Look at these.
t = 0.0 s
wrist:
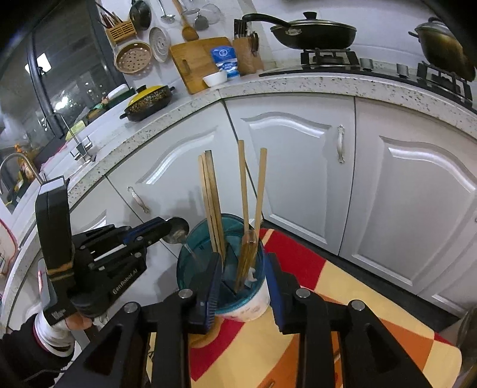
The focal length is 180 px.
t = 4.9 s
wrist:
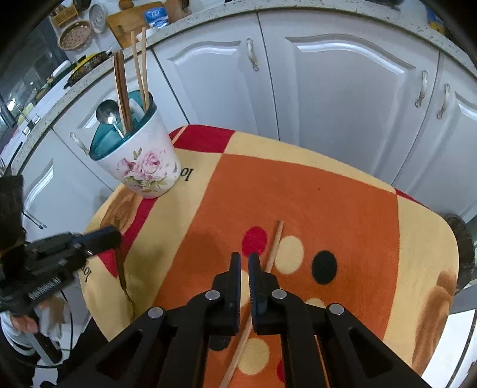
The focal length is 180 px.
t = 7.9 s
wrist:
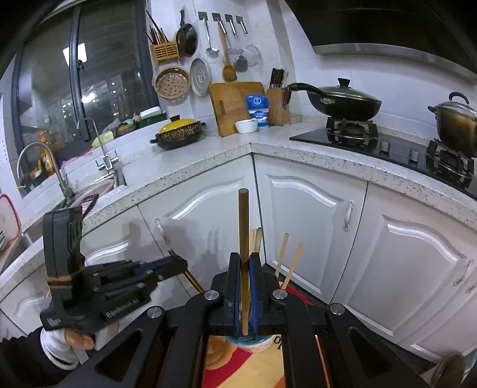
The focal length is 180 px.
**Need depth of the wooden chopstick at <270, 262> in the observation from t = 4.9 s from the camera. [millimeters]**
It's 180 mm away.

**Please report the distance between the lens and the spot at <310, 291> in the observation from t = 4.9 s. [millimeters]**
About 157 mm from the camera.

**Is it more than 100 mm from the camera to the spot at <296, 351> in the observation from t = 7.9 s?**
no

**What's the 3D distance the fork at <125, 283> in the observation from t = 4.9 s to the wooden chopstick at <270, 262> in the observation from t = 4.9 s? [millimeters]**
Approximately 197 mm.

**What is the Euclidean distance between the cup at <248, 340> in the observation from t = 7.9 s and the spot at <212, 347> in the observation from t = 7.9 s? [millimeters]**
It comes to 146 mm.

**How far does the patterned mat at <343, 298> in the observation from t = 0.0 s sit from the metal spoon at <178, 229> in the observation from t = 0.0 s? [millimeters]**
I get 272 mm.

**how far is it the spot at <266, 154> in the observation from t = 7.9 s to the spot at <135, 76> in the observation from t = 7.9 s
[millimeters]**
Around 1043 mm.

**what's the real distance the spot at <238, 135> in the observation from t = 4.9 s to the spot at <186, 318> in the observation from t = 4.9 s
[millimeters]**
Roughly 295 mm.

